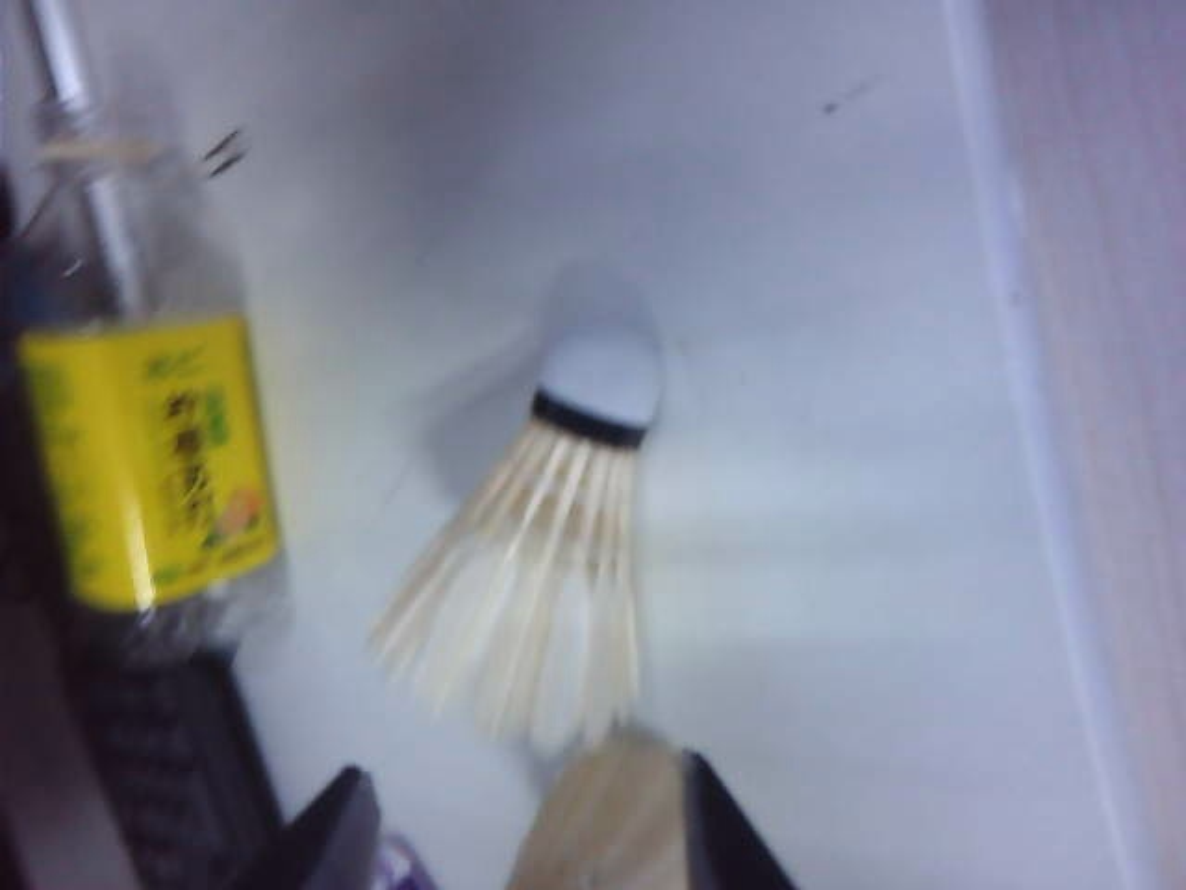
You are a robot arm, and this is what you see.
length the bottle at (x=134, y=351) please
about 8.1 inches
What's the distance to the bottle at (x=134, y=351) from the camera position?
about 9.8 inches
